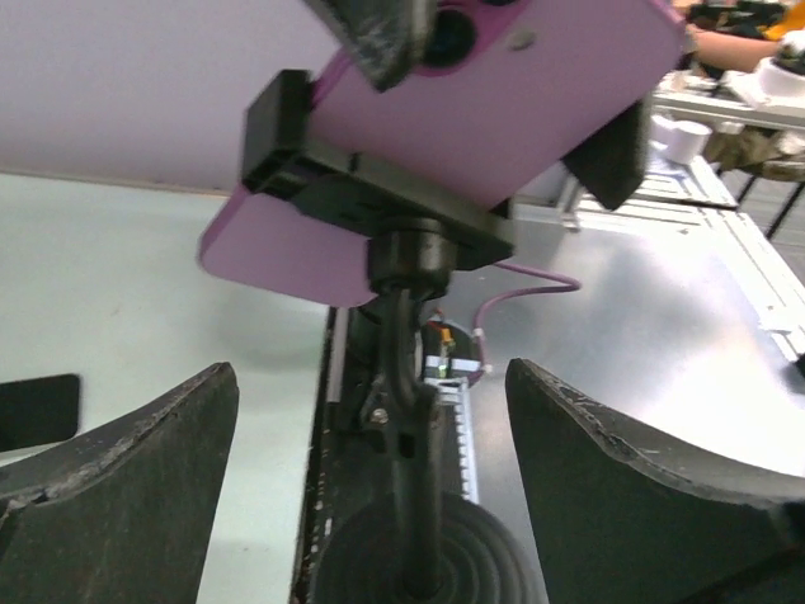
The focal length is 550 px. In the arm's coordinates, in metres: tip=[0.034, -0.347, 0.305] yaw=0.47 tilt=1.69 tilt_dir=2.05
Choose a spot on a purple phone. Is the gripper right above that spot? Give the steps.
Purple phone: at (480, 119)
Spot straight below the gripper: (365, 370)
Offset right in the picture: about 0.023 m
Offset up in the picture: about 0.036 m
Picture right, in the arm's axes = (cos(yaw), sin(yaw)) = (cos(0.47), sin(0.47)) = (0.892, 0.453)
Picture up, in the arm's axes = (-sin(yaw), cos(yaw)) = (-0.453, 0.892)
Move = offset right * picture right + offset up * picture up = 0.023 * (0.892, 0.453) + 0.036 * (-0.453, 0.892) = (0.004, 0.043) m
New position = tip + move = (0.034, -0.347) + (0.004, 0.043) = (0.038, -0.304) m
Length of the move = sqrt(0.004^2 + 0.043^2) = 0.043 m
Lined up (within 0.02 m)? 0.043 >= 0.02, so no
